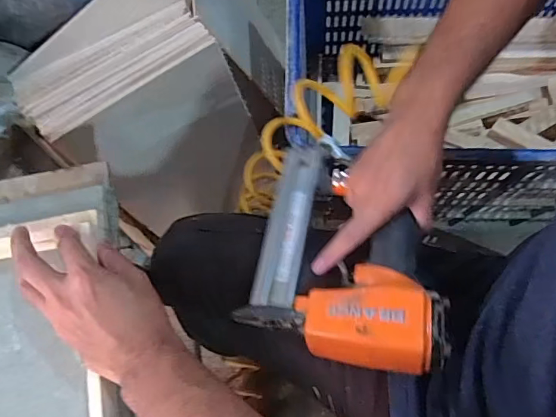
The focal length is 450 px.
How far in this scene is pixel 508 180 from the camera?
613mm

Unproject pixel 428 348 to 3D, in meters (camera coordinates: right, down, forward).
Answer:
(0.109, 0.101, 0.323)

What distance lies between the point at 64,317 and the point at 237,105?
0.439 metres

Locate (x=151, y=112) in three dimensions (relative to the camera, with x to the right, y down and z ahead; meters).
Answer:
(-0.177, -0.134, 0.631)

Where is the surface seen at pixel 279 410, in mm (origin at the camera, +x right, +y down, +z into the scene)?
(3, 358, 795)

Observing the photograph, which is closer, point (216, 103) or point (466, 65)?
point (466, 65)

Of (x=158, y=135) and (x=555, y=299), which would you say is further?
(x=158, y=135)

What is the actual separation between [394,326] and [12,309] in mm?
337

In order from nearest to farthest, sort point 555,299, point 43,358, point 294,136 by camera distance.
point 555,299
point 43,358
point 294,136

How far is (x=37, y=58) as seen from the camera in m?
0.575

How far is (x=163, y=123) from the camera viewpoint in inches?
25.91

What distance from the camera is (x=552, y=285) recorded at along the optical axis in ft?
0.937

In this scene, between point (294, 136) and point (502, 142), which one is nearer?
point (294, 136)

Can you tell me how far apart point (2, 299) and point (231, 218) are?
10.12 inches

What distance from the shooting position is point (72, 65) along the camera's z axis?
0.582 meters

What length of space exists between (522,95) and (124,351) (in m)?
0.802

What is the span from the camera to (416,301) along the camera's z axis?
0.338 meters

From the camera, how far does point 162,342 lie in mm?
334

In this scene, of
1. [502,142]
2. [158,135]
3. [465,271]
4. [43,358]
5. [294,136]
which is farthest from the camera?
[502,142]

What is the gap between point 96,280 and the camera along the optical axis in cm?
33.8

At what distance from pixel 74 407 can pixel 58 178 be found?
0.216 m

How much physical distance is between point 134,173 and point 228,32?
0.469 m

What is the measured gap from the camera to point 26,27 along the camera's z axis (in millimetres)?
603
